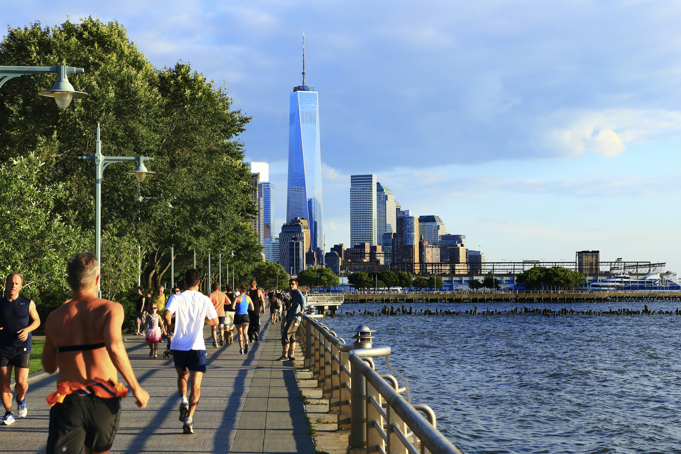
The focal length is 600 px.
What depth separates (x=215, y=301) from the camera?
545 inches

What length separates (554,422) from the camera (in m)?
18.6

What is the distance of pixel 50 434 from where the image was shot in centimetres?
412

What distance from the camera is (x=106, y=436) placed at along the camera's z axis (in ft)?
13.9

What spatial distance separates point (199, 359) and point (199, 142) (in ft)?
84.1

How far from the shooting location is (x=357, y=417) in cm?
630

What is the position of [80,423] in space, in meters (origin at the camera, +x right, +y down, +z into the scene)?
(-1.78, 1.35, 4.14)

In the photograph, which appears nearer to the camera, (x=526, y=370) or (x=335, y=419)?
(x=335, y=419)

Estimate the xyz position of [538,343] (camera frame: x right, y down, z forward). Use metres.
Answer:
(15.57, 9.12, 47.50)

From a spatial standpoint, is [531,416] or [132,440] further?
[531,416]

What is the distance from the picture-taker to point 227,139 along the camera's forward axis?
135ft

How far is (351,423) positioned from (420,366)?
2553cm

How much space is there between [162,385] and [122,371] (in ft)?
26.2

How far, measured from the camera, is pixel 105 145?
2664 centimetres

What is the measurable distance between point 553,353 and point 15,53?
35.3m

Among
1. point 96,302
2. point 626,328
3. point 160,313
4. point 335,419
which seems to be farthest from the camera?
point 626,328

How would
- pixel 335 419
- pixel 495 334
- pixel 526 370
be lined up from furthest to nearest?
pixel 495 334, pixel 526 370, pixel 335 419

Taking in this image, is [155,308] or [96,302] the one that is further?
[155,308]

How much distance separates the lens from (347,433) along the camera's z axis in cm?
783

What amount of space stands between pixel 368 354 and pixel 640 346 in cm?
4538

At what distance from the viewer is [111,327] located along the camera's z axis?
416cm

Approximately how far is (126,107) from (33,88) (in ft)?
15.8

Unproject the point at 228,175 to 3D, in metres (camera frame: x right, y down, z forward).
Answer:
(-6.50, -2.96, 35.09)
